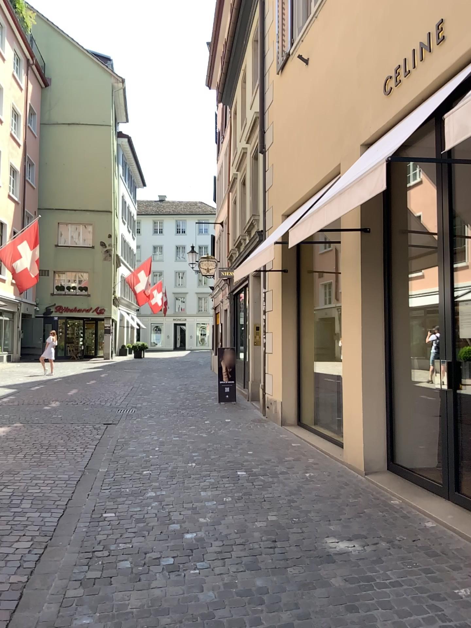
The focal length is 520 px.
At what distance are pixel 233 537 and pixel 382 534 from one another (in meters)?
1.09

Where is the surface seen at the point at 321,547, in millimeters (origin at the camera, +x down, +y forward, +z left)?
(1619, 3609, -585)

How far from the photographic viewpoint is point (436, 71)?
4180 mm

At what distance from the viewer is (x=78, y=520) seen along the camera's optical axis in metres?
4.20

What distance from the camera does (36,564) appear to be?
3.45 m

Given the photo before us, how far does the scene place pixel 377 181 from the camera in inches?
145

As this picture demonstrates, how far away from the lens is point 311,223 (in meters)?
4.51

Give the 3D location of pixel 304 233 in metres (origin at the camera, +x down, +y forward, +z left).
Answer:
(-0.70, 4.64, -0.60)

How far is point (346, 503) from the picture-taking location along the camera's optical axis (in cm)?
449

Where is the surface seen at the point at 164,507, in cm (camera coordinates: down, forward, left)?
(166, 445, 61)

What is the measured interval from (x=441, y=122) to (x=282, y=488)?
347 cm

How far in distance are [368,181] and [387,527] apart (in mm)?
2559

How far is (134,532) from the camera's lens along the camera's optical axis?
12.9ft

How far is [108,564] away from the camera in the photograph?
344 centimetres

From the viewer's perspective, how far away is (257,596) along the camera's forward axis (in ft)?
9.77
